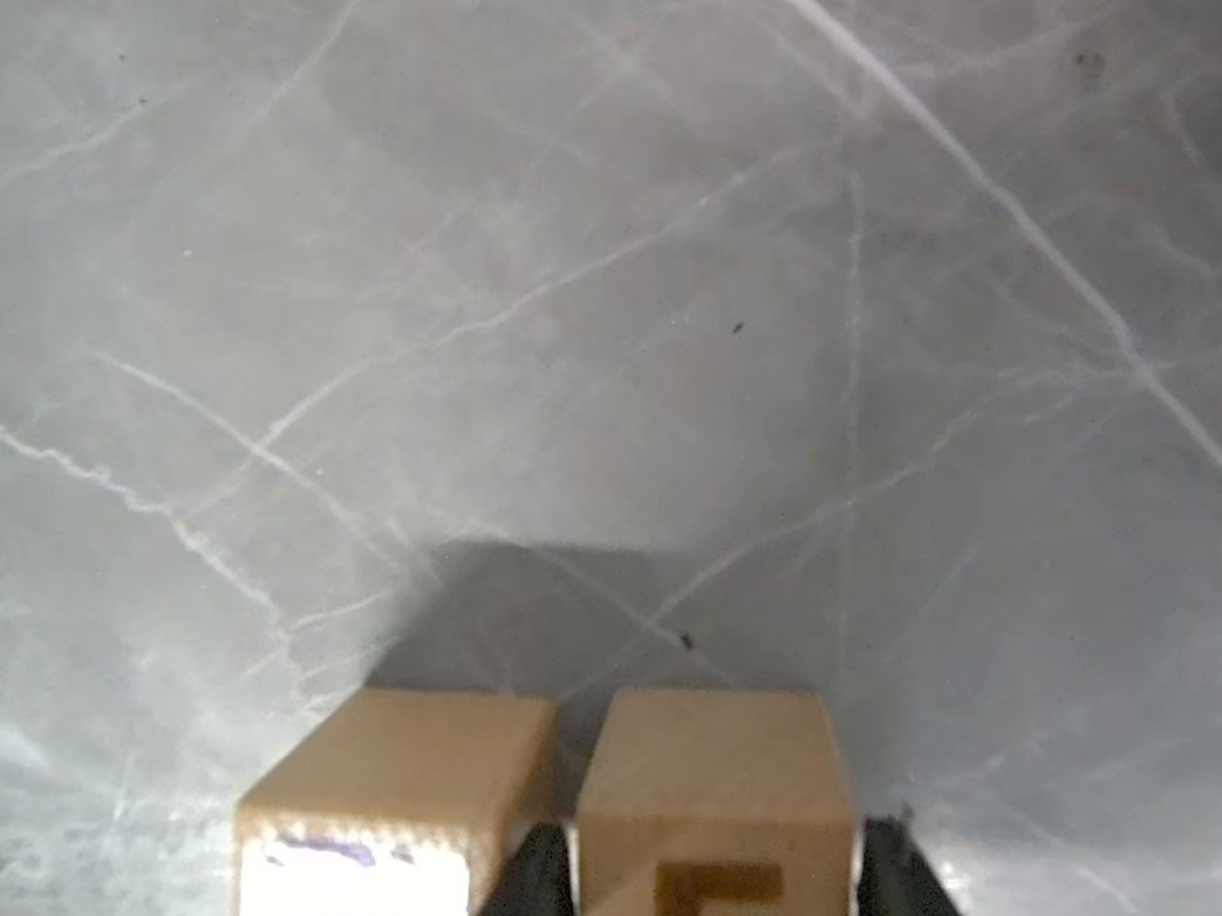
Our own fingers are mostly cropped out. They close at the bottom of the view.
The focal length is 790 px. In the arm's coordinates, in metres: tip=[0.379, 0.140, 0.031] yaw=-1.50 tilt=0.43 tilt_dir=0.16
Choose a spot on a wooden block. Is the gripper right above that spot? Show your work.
Wooden block: pixel (714, 806)
Going straight down, the gripper lands at: (697, 868)
Error right in the picture ~ 0.002 m
Error up in the picture ~ 0.012 m
Picture right, in the arm's axes = (cos(yaw), sin(yaw)) = (cos(-1.50), sin(-1.50)) = (0.071, -0.997)
Picture up, in the arm's axes = (-sin(yaw), cos(yaw)) = (0.997, 0.071)
Move = error right * picture right + error up * picture up = 0.002 * (0.071, -0.997) + 0.012 * (0.997, 0.071) = (0.012, -0.001) m
Target = tip + move = (0.379, 0.140) + (0.012, -0.001) = (0.391, 0.139) m
Length of the move = sqrt(0.012**2 + (-0.001)**2) = 0.012 m
Lined up (within 0.02 m)? 0.012 < 0.02, so yes
